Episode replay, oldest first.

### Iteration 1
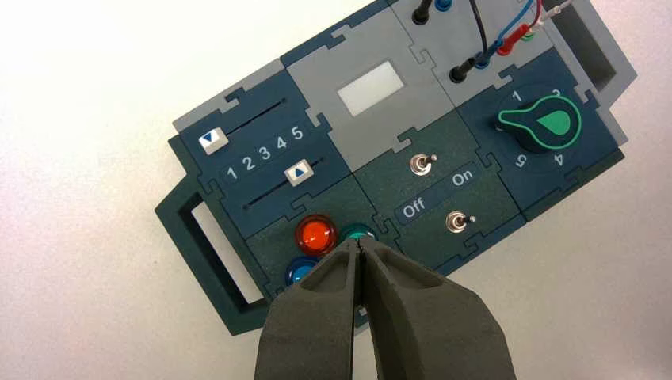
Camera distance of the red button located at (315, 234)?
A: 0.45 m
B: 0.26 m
B: 0.26 m

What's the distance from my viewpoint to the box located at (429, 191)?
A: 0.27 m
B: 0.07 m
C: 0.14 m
A: 0.27 m

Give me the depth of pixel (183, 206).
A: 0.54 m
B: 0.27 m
B: 0.27 m

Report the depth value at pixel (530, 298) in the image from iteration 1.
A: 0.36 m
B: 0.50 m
A: 0.36 m

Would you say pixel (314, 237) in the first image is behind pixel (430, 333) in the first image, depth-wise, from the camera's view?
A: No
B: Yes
B: Yes


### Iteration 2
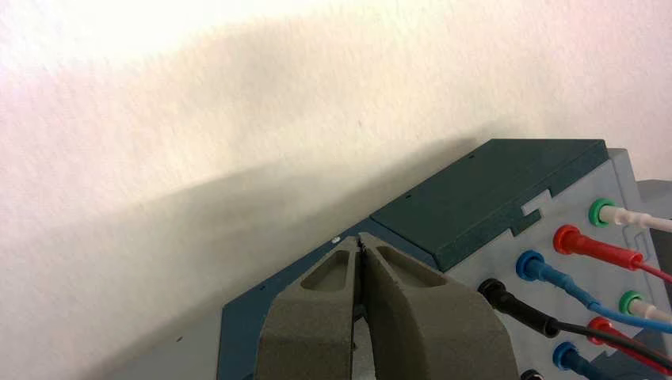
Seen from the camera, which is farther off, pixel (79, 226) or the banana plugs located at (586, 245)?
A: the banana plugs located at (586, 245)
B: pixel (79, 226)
B: pixel (79, 226)

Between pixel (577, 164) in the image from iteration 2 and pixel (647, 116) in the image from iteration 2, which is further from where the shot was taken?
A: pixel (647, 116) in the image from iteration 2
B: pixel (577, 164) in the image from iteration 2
A: pixel (647, 116) in the image from iteration 2

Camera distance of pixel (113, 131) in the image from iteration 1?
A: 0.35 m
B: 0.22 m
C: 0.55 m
A: 0.35 m

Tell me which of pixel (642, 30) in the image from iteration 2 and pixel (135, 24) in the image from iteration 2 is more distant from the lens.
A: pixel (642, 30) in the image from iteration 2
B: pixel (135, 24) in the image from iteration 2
A: pixel (642, 30) in the image from iteration 2

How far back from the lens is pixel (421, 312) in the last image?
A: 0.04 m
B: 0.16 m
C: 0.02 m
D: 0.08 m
D: 0.08 m

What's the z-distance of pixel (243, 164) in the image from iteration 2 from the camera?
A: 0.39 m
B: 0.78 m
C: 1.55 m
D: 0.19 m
D: 0.19 m

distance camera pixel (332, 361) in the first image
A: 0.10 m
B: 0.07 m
B: 0.07 m

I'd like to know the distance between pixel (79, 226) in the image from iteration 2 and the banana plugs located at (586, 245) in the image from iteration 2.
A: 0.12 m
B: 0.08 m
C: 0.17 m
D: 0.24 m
D: 0.24 m

